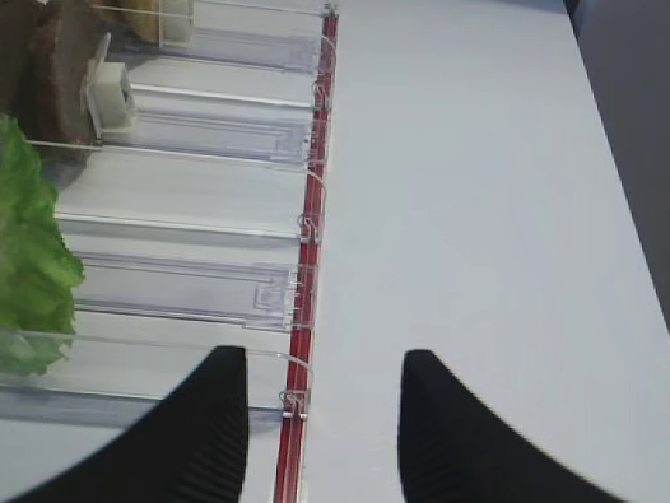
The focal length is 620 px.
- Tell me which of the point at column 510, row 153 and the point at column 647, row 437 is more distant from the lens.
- The point at column 510, row 153.
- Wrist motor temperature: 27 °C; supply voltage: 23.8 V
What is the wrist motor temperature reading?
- 27 °C
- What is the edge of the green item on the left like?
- Its edge is ruffled and wavy.
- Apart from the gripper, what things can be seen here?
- Lettuce, brown pieces, a clear rack with a red strip, a pale table
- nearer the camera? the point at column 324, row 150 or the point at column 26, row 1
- The point at column 26, row 1.
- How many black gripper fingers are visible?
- Two
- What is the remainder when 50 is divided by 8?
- The remainder is 2, because 8 times 6 is 48.
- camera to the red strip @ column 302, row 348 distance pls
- 32.1 centimetres.
